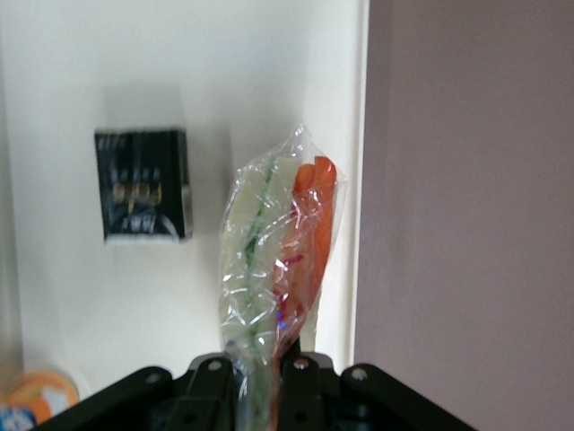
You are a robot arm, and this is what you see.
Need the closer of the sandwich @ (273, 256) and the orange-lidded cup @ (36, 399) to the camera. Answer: It's the sandwich.
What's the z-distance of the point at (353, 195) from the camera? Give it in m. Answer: Its depth is about 0.244 m.
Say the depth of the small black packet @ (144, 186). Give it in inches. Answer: Somewhere near 8.4 in.
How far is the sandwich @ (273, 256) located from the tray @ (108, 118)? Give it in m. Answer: My estimate is 0.180 m.
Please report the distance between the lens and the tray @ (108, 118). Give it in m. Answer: 0.239 m, roughly.
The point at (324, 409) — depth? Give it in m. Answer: 0.082 m, roughly.
